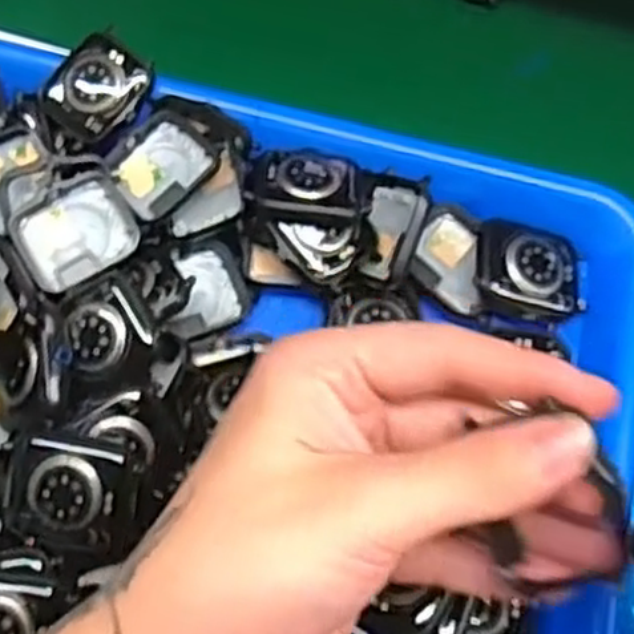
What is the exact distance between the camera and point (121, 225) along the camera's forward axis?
35.4 cm

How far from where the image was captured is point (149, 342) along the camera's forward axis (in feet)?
1.093

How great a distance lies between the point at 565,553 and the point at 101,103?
0.778 ft

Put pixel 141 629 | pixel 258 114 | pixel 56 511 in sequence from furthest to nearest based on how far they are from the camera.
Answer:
pixel 258 114 → pixel 56 511 → pixel 141 629

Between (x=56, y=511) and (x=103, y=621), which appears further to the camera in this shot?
(x=56, y=511)

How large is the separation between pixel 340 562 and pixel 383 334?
2.42 inches

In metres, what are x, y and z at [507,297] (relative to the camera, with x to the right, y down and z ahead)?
(0.072, -0.008, 0.370)

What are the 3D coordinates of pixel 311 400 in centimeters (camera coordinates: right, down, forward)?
(-0.2, 2.1, 25.1)

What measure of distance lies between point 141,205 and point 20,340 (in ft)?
0.244

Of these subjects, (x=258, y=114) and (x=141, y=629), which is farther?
(x=258, y=114)

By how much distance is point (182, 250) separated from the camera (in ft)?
1.235

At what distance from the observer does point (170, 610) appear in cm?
23.0

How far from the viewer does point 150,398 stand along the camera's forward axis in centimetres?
33.6

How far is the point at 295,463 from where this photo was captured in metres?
0.238

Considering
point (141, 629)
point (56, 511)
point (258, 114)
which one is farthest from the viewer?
point (258, 114)

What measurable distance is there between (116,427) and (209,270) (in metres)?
0.079

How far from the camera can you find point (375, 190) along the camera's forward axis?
384 mm

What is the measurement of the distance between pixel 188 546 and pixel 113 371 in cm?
10.9

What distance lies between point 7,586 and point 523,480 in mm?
173

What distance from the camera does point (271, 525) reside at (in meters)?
0.231

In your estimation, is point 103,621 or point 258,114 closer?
point 103,621

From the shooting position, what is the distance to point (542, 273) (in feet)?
1.226

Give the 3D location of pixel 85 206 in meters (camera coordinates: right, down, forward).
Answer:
(-0.088, -0.042, 0.354)
